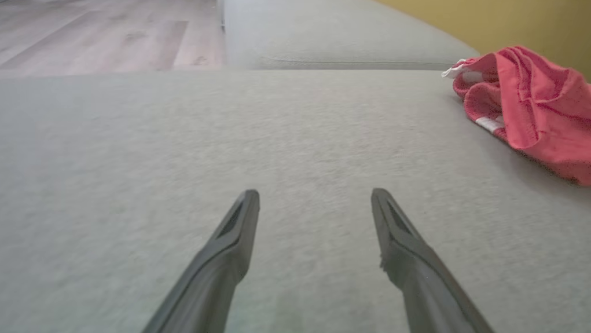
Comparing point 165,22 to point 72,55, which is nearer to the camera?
point 72,55

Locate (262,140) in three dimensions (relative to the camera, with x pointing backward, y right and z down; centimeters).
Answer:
(-19.2, -2.2, -1.7)

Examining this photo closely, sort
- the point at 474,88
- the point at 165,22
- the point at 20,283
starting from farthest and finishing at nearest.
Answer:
the point at 165,22, the point at 474,88, the point at 20,283

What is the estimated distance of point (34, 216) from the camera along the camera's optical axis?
0.446 ft

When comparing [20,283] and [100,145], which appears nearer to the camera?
[20,283]

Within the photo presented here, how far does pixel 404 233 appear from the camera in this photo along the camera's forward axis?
8.1 cm

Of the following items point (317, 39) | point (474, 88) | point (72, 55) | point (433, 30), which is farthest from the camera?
point (72, 55)

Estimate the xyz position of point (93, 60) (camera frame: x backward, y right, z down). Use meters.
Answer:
(-1.322, -0.913, -0.480)

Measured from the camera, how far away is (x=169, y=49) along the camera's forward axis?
1.504 m

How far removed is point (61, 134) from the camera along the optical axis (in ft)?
0.629

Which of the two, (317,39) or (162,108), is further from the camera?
(317,39)

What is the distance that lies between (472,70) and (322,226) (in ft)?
0.693

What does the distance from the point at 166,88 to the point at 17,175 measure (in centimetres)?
13.1

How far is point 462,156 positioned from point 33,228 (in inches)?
9.63

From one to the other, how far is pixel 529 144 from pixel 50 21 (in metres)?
2.524

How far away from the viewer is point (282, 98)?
251mm

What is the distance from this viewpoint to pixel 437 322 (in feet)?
0.188

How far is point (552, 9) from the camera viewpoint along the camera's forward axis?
52.2 cm

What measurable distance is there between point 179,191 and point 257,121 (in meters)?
0.084

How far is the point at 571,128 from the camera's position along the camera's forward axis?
16.9cm

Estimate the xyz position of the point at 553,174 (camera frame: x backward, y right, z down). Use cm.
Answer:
(-18.0, 17.8, 0.5)

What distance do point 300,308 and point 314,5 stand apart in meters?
0.792

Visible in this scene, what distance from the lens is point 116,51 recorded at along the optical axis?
1.431 m
